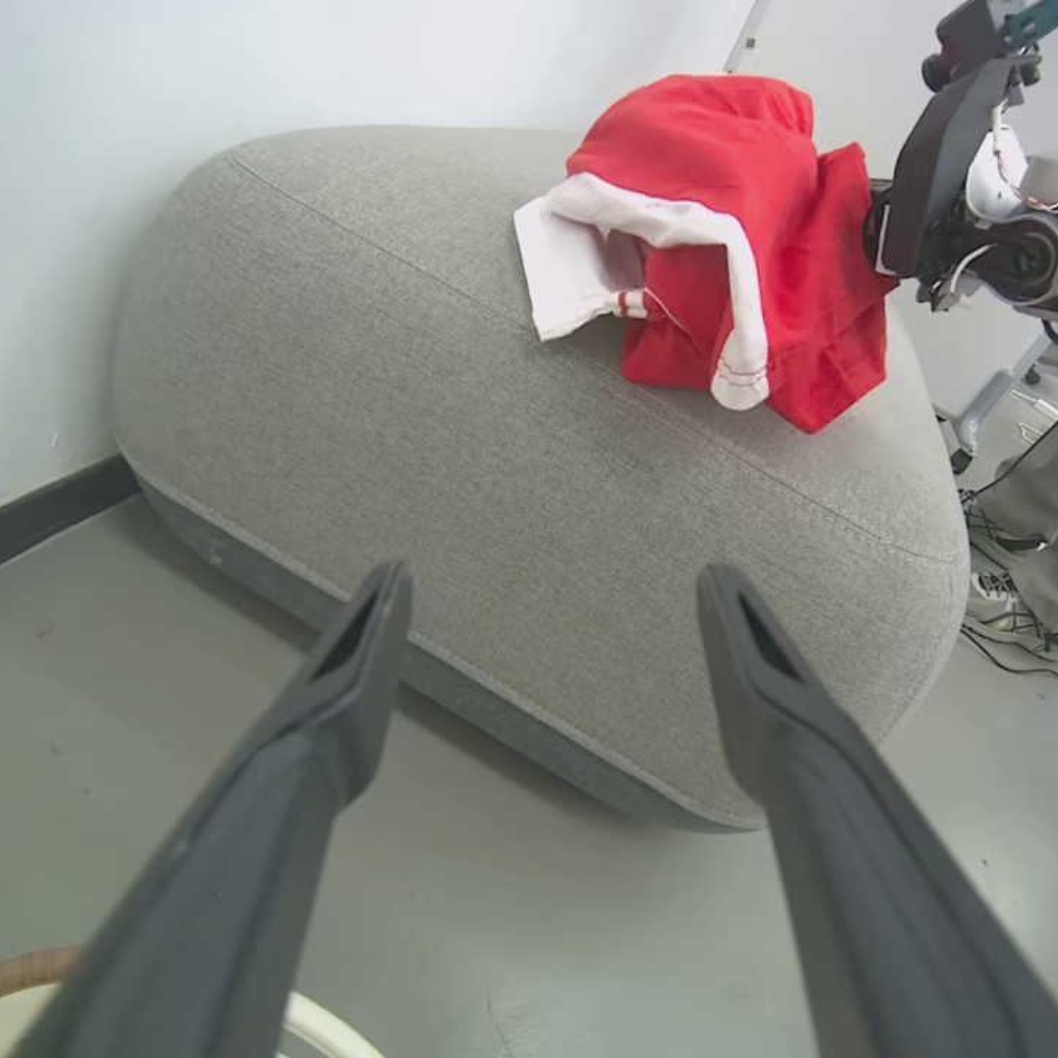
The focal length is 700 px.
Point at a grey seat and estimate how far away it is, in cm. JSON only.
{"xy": [357, 423], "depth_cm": 41.7}
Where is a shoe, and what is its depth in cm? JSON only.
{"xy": [998, 619], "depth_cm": 110.8}
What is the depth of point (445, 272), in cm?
40.1
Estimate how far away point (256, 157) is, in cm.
42.2
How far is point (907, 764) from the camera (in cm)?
82.1
